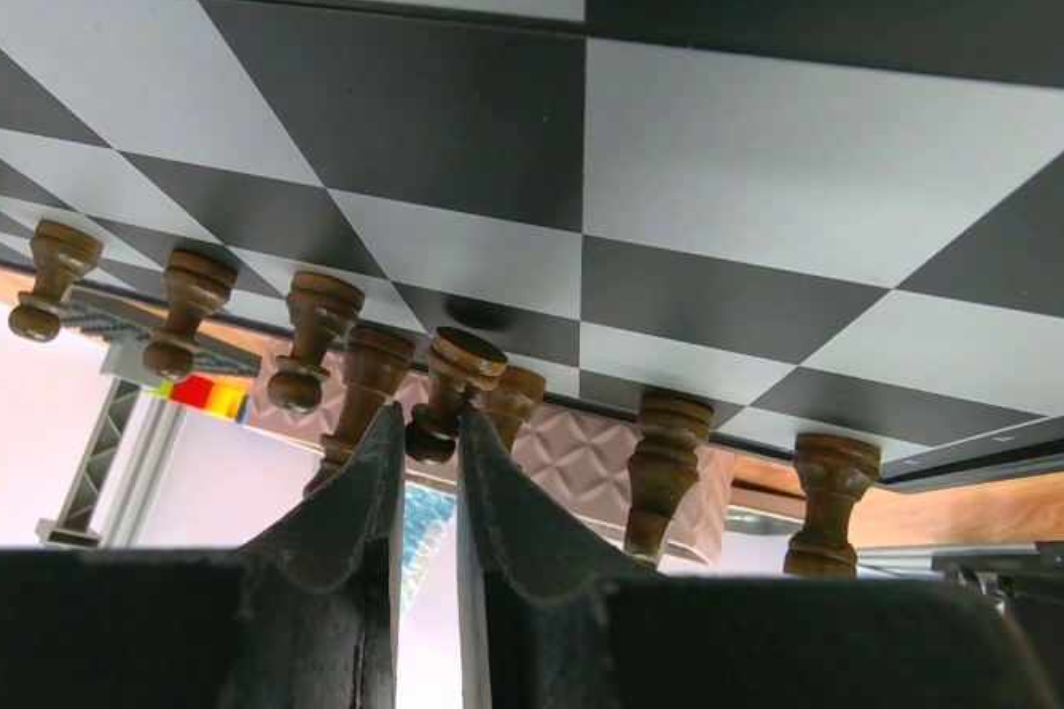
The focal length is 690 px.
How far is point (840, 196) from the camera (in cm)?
6.3
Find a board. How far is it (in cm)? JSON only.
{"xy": [739, 152], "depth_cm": 6.1}
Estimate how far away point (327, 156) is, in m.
0.09
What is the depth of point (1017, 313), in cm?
7.5
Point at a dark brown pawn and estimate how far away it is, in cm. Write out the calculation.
Position in the image: (454, 384)
Opposite edges: (437, 463), (473, 334)
Span in the image = √((473 - 437)² + (463 - 334)²) = 134 px
Real span ≈ 2.7 cm
Distance = focal length × real span / span in the image = 690 × 2.7 / 134 = 13.9 cm
